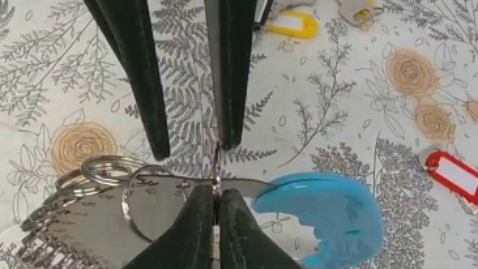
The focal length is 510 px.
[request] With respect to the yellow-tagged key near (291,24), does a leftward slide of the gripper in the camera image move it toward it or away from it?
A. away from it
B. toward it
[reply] A
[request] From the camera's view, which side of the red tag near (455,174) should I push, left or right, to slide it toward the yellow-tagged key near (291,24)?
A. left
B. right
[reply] B
